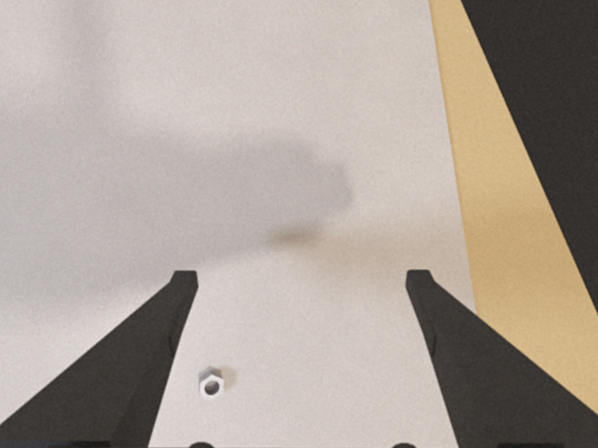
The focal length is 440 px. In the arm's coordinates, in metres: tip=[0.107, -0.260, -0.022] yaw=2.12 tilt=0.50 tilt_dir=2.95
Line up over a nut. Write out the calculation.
Nut: pixel (214, 391)
Spot straight below the gripper: (263, 256)
Gap right in the image ≈ -0.022 m
Gap up in the image ≈ -0.056 m
Image right, in the arm's axes = (cos(yaw), sin(yaw)) = (cos(2.12), sin(2.12)) = (-0.522, 0.853)
Image up, in the arm's axes = (-sin(yaw), cos(yaw)) = (-0.853, -0.522)
Move = gap right × image right + gap up × image up = -0.022 × (-0.522, 0.853) + (-0.056) × (-0.853, -0.522) = (0.059, 0.010) m
New position = tip + move = (0.107, -0.260) + (0.059, 0.010) = (0.166, -0.250) m
Length of the move = √(0.059² + 0.010²) = 0.060 m
Lined up before moving (within 0.02 m)? 0.060 ≥ 0.02, so no
